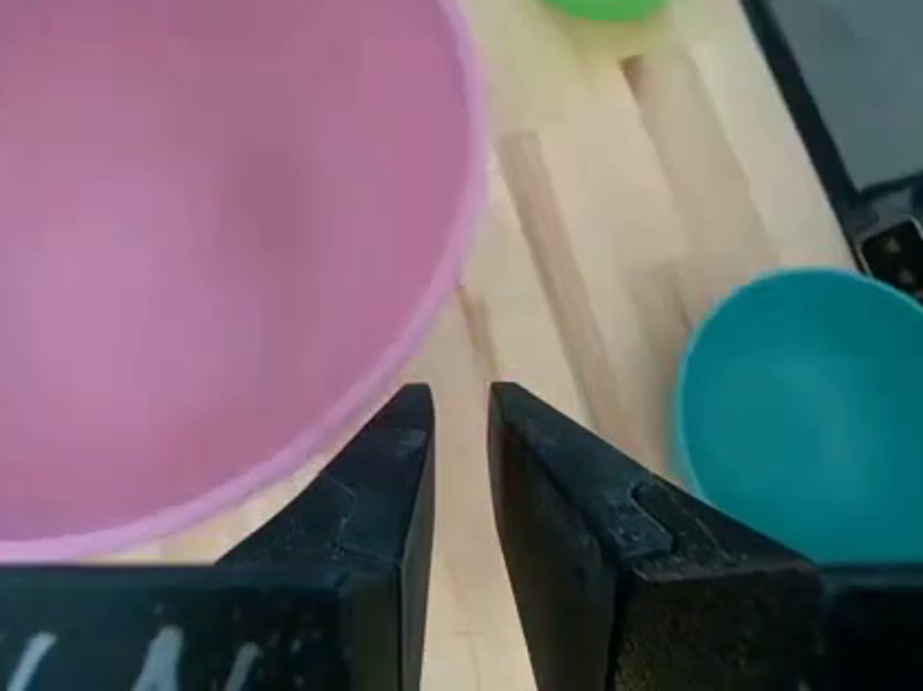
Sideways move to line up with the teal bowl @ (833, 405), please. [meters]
About 0.218 m to the right, I think.
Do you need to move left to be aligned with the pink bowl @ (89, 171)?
yes
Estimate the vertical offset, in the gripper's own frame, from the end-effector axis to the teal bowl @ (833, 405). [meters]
It's 0.125 m down in the gripper's frame.
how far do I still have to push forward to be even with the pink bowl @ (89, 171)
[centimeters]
7.7 cm or so.
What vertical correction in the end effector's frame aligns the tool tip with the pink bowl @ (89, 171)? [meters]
It's 0.026 m up in the gripper's frame.
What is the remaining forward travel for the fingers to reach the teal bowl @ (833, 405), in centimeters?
Estimated 23.8 cm.
